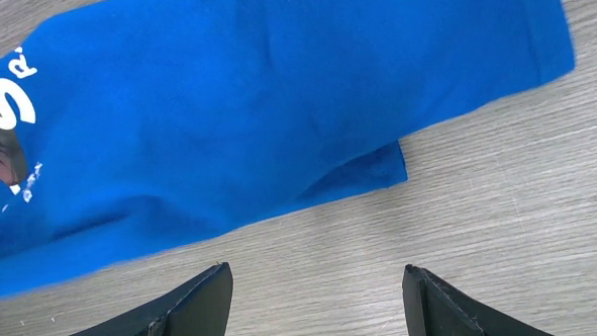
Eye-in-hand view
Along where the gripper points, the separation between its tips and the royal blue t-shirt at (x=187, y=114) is 4.2 in.
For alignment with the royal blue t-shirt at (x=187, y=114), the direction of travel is left.
